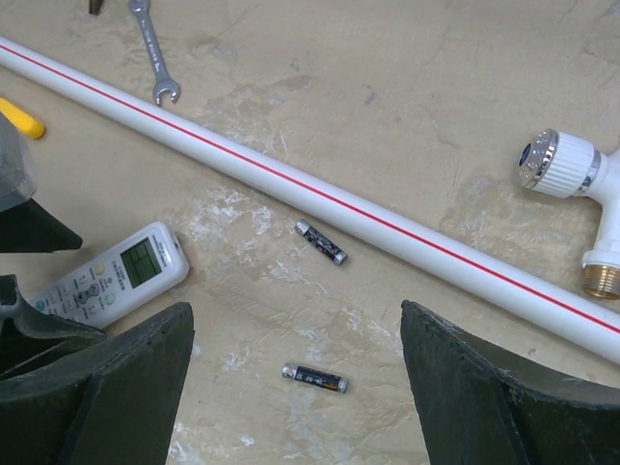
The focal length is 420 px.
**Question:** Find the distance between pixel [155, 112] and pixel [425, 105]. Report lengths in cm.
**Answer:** 20.7cm

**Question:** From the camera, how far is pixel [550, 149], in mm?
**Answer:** 249mm

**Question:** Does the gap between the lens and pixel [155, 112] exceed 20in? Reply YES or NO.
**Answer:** NO

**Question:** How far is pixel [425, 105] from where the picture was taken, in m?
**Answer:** 0.314m

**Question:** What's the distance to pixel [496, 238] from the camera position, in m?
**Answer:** 0.276m

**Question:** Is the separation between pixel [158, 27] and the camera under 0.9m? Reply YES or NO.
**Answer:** YES

